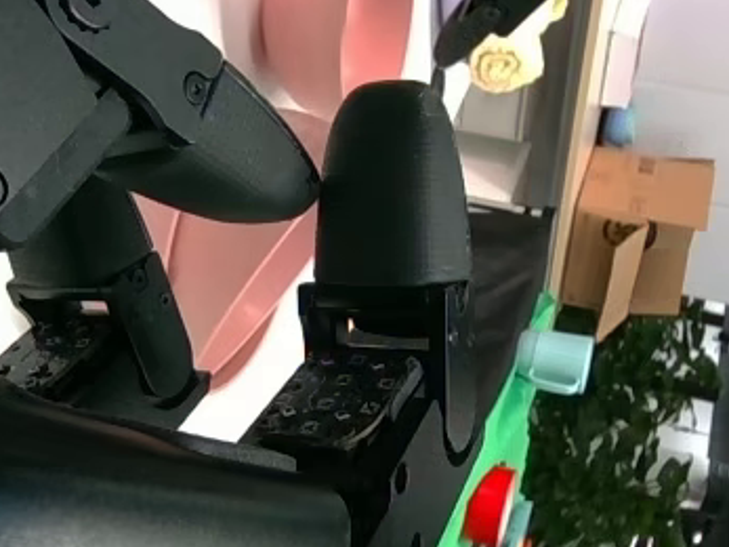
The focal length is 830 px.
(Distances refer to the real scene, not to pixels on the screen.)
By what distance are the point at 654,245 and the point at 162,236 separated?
1.694 meters

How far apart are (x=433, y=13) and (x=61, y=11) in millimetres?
627

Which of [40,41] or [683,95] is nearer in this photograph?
[40,41]

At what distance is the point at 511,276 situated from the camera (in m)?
1.055

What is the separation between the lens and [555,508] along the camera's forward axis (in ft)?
11.067

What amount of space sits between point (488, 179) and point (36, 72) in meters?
1.700

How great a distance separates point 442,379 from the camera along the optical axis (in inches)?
4.99

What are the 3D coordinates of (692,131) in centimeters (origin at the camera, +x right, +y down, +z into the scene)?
(72.5, -31.3, 183.7)

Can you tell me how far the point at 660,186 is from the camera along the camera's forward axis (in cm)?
179.9

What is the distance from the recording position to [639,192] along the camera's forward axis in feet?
5.895

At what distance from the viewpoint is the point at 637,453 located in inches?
133.48

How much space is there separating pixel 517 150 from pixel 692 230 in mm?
469

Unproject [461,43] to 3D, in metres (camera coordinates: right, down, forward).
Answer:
(0.046, -0.108, 0.395)

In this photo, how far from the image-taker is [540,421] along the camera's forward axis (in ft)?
11.259

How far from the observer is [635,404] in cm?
337.6

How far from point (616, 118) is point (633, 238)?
26.3cm

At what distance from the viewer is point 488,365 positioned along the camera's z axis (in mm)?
1000

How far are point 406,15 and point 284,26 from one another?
9.9 cm

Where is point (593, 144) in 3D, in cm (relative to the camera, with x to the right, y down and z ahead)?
(50.1, -28.2, 182.4)
